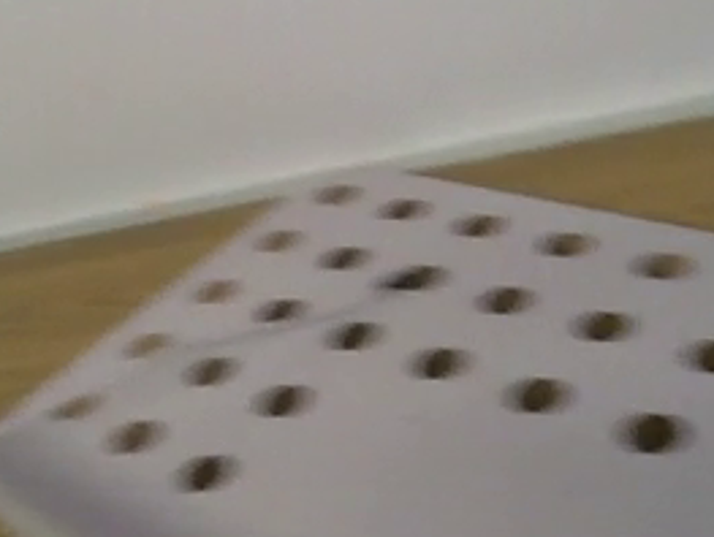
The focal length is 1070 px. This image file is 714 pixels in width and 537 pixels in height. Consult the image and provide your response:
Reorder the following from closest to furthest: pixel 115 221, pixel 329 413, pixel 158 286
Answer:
pixel 329 413
pixel 158 286
pixel 115 221

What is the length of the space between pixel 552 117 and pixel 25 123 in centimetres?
28.9

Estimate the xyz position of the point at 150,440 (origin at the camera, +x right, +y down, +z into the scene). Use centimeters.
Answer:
(-8.9, 7.4, 44.5)

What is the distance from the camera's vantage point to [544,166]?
523 mm

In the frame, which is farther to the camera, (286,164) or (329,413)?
(286,164)

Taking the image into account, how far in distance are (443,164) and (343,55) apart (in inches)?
2.92

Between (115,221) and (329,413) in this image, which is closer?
(329,413)

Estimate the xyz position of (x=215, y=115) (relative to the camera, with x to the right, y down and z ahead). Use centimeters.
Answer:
(-7.7, -8.2, 58.0)

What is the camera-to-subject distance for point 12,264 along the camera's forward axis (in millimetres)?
617

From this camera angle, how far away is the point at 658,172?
19.46 inches

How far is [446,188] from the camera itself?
528mm

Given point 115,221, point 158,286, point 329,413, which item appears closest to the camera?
point 329,413

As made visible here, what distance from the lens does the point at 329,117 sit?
573mm

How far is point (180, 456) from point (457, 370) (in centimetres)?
11.8

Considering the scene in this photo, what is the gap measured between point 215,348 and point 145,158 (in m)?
0.168

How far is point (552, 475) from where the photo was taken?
14.13 inches

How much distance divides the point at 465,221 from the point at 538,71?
0.092 meters

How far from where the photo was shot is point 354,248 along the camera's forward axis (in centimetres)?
50.5

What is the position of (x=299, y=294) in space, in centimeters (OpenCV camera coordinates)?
(-2.7, 1.2, 49.1)

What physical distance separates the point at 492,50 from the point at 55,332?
266 mm

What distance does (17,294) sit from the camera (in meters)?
0.595

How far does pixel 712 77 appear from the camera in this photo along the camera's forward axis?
52.8 cm

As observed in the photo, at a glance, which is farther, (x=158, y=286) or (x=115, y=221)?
(x=115, y=221)
